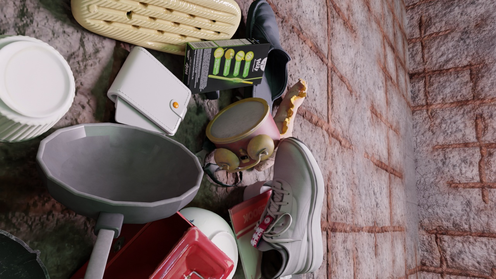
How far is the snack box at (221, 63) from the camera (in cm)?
60.2
